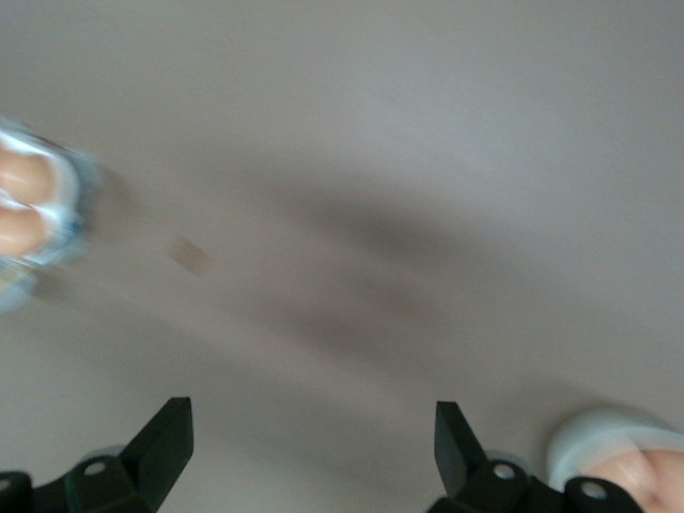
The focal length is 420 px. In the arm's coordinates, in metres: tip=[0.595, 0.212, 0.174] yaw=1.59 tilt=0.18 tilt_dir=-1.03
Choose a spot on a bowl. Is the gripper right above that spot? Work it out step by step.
Bowl: at (609, 454)
Going straight down, the gripper lands at: (364, 287)
Gap right in the image ~ 0.174 m
Gap up in the image ~ -0.099 m
Image right, in the arm's axes = (cos(yaw), sin(yaw)) = (cos(1.59), sin(1.59)) = (-0.019, 1.000)
Image up, in the arm's axes = (-sin(yaw), cos(yaw)) = (-1.000, -0.019)
Move = gap right * image right + gap up * image up = 0.174 * (-0.019, 1.000) + (-0.099) * (-1.000, -0.019) = (0.096, 0.176) m
New position = tip + move = (0.595, 0.212) + (0.096, 0.176) = (0.691, 0.388) m
Distance to move = sqrt(0.096**2 + 0.176**2) = 0.200 m
Lined up (within 0.02 m)? 0.200 >= 0.02, so no
